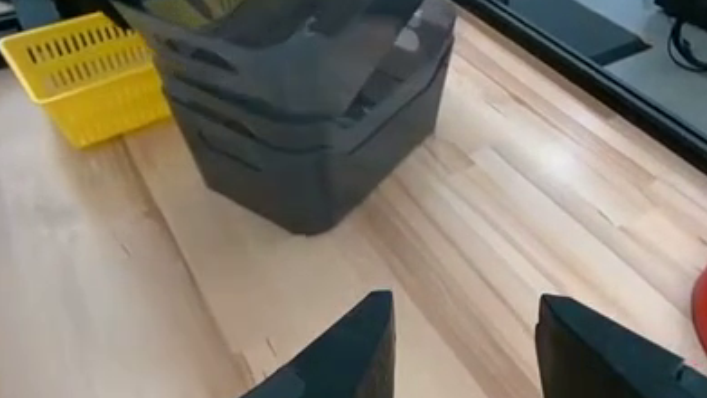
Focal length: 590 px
Q: Depth-wise, the surface at (x=241, y=2) or the surface at (x=311, y=266): which comes first?
A: the surface at (x=241, y=2)
Q: Depth-wise, the surface at (x=568, y=292) or the surface at (x=24, y=129): which comes first?
A: the surface at (x=568, y=292)
Q: Depth-wise, the surface at (x=651, y=369) or the surface at (x=194, y=33): which comes first?
A: the surface at (x=651, y=369)
Q: How far away does the surface at (x=342, y=272) sit from the point where this was shot?
A: 39.7 cm
Q: Judging from the image, how far is the surface at (x=241, y=2) from the surface at (x=651, y=369)?
A: 28.5 cm
